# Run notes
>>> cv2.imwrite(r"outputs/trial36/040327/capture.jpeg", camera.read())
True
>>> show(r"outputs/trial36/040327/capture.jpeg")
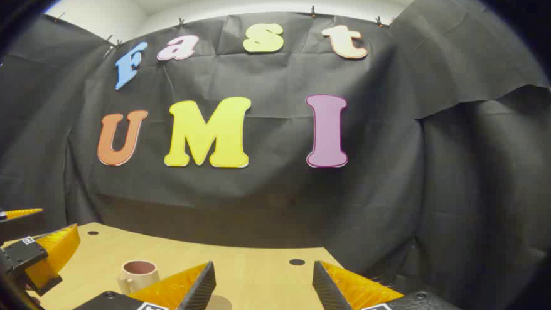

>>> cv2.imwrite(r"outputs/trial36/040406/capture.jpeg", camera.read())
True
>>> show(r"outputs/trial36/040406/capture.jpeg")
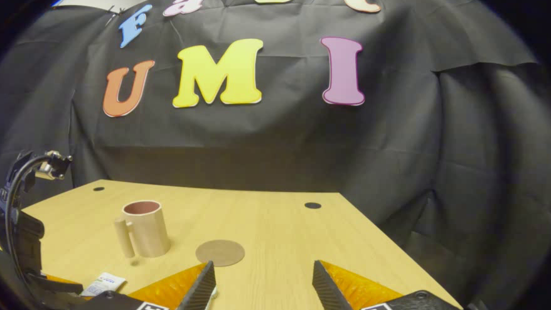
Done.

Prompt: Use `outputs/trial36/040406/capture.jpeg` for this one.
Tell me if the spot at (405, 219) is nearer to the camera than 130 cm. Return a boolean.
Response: True

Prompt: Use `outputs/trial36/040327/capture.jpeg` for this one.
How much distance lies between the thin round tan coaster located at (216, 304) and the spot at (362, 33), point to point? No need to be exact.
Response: 153 cm

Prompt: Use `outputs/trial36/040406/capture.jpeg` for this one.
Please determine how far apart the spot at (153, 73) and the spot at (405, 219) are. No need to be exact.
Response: 139 cm

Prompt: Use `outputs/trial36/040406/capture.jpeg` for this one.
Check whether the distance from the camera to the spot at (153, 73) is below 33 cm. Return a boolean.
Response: False

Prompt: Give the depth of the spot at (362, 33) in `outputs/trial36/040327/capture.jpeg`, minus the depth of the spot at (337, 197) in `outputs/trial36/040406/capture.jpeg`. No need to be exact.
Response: 19 cm

